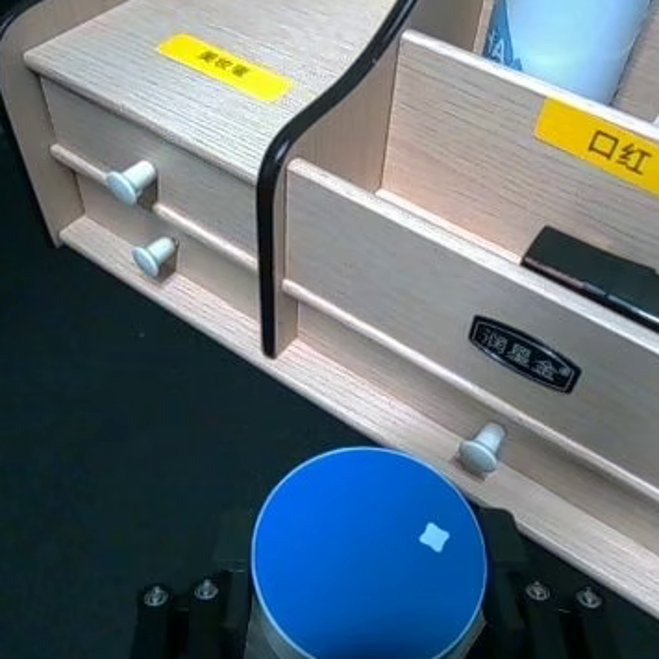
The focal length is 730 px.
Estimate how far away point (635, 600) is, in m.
0.211
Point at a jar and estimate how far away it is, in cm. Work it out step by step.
Position in the image: (369, 563)
Endpoints: (251, 566), (485, 582)
Size in the image = √((485 - 251)² + (582 - 566)²) = 235 px
Real size ≈ 4.8 cm
Depth = focal length × real size / size in the image = 730 × 4.8 / 235 = 14.9 cm
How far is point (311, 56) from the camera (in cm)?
25.0
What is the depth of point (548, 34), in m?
0.202
